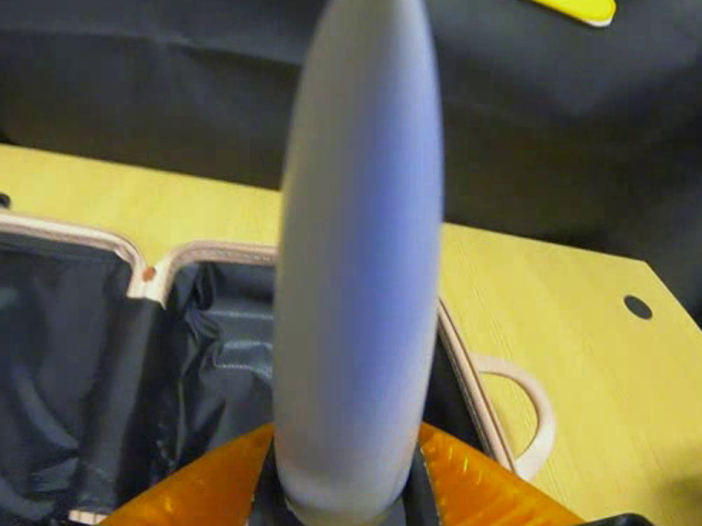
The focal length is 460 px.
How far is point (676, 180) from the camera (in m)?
0.59
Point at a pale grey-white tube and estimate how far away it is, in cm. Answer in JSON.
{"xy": [362, 160], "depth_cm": 6.9}
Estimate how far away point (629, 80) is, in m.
0.48
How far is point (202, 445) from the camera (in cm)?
23.6
